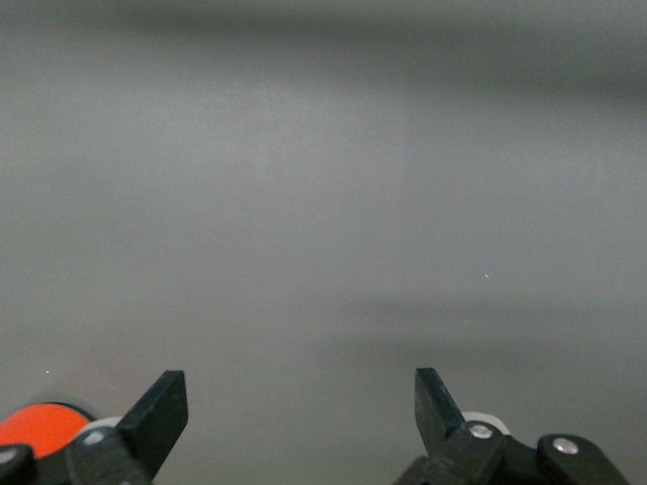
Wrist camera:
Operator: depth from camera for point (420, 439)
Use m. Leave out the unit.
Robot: 0.634
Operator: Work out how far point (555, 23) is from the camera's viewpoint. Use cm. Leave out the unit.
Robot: 55.3
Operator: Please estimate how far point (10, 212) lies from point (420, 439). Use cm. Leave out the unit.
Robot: 74.6
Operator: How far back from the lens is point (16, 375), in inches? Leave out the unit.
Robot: 25.3
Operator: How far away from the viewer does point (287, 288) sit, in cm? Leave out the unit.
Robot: 61.1
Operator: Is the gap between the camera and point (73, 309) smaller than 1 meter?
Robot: yes
